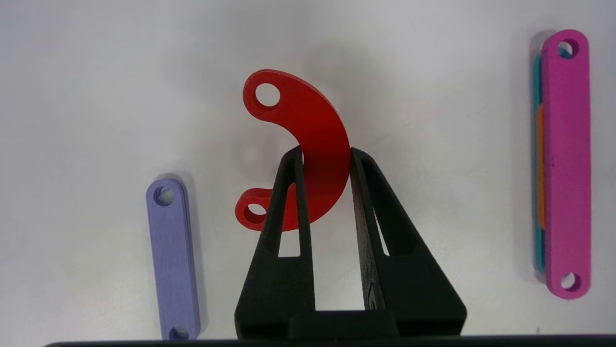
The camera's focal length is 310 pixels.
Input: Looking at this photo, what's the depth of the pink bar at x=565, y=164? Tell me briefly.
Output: Maybe 149 millimeters.
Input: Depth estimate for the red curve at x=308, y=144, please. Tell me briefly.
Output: Roughly 123 millimeters.
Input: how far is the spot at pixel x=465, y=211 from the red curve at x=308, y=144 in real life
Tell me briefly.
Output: approx 97 millimeters
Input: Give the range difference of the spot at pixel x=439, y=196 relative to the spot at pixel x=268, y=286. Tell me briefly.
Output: Something like 90 millimeters.
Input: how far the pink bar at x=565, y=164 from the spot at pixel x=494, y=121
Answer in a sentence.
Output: It comes to 38 millimeters.
